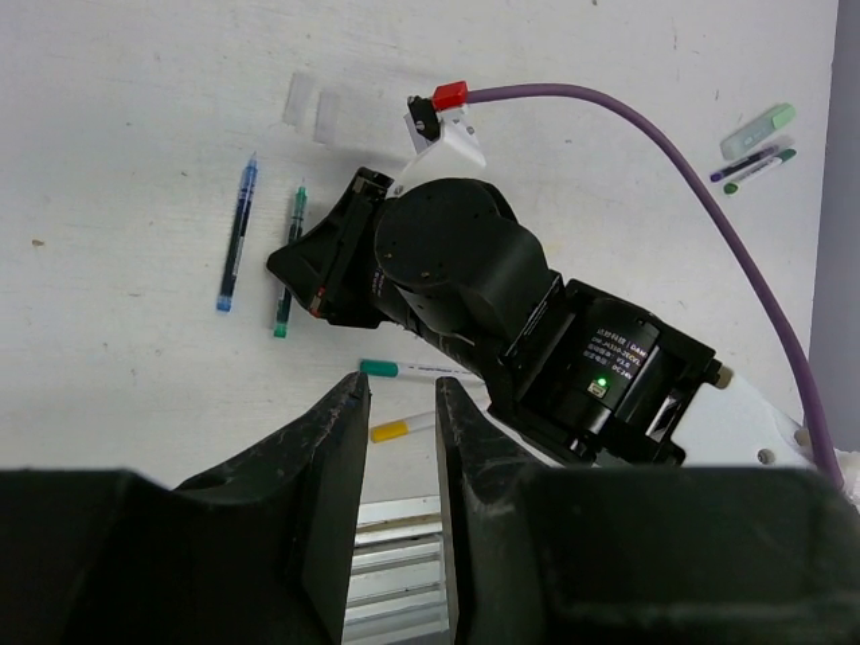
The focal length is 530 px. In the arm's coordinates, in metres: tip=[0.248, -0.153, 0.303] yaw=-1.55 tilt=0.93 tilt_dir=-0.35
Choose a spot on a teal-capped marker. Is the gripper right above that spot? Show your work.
Teal-capped marker: at (419, 372)
Spot straight below the gripper: (254, 333)
Error right in the picture: about 0.137 m
Error up in the picture: about -0.036 m
Picture right, in the arm's axes = (cos(yaw), sin(yaw)) = (cos(-1.55), sin(-1.55)) = (0.021, -1.000)
Picture up, in the arm's axes = (-sin(yaw), cos(yaw)) = (1.000, 0.021)
Move = error right * picture right + error up * picture up = 0.137 * (0.021, -1.000) + (-0.036) * (1.000, 0.021) = (-0.033, -0.138) m
Target = tip + move = (0.248, -0.153) + (-0.033, -0.138) = (0.215, -0.291) m
Length of the move = sqrt((-0.033)^2 + (-0.138)^2) = 0.142 m
Lined up (within 0.02 m)? 0.142 >= 0.02, so no
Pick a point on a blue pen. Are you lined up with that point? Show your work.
Blue pen: at (249, 178)
Spot straight below the gripper: (254, 333)
Error right in the picture: about -0.005 m
Error up in the picture: about 0.120 m
Picture right, in the arm's axes = (cos(yaw), sin(yaw)) = (cos(-1.55), sin(-1.55)) = (0.021, -1.000)
Picture up, in the arm's axes = (-sin(yaw), cos(yaw)) = (1.000, 0.021)
Move = error right * picture right + error up * picture up = -0.005 * (0.021, -1.000) + 0.120 * (1.000, 0.021) = (0.120, 0.008) m
Target = tip + move = (0.248, -0.153) + (0.120, 0.008) = (0.368, -0.145) m
Length of the move = sqrt(0.120^2 + 0.008^2) = 0.120 m
Lined up (within 0.02 m)? 0.120 >= 0.02, so no
